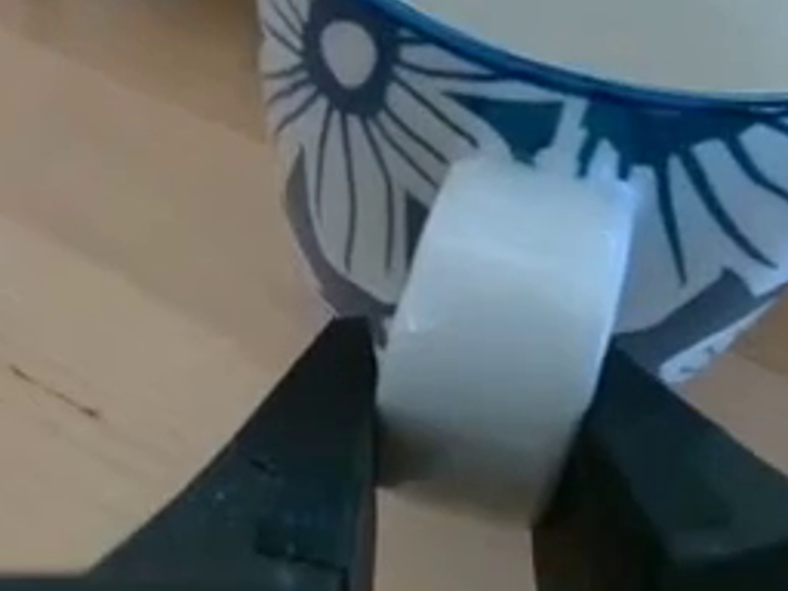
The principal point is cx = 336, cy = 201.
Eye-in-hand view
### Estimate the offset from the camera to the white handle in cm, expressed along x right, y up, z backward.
1.3, -1.4, -8.2

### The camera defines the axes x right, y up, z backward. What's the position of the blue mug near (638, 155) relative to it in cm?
2.7, 0.4, -8.9

